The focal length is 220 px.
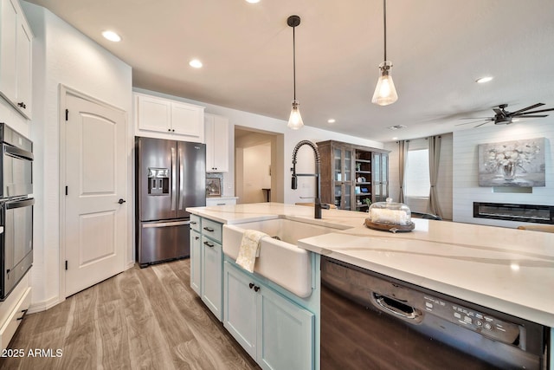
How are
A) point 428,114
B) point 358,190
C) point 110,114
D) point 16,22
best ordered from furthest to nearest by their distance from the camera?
point 358,190 → point 428,114 → point 110,114 → point 16,22

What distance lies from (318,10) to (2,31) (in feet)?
7.01

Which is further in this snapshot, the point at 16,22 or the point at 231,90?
the point at 231,90

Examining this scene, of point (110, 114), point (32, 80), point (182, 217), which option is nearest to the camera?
point (32, 80)

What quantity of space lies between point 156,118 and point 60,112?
1.08m

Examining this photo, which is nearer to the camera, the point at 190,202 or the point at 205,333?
the point at 205,333

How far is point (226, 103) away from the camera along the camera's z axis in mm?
3922

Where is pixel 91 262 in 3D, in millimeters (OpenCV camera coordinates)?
(-1916, 804, 2311)

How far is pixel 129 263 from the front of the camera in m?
2.80

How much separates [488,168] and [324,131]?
150 inches

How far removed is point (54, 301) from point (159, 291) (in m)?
0.82

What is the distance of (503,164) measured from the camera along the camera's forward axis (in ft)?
16.2

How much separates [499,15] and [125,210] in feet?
13.5

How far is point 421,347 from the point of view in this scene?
2.09 ft

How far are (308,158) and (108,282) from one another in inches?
177

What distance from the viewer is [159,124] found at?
10.1 feet

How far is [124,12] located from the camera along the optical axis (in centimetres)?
188

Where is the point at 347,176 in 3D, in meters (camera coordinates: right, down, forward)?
(1.82, -0.22, 5.77)

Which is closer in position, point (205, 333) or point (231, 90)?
point (205, 333)

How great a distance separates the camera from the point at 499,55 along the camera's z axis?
2420mm

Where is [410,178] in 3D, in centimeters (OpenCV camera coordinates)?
(412, -19, 691)

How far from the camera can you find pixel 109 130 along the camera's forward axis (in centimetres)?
251

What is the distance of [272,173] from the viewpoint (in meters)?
5.34
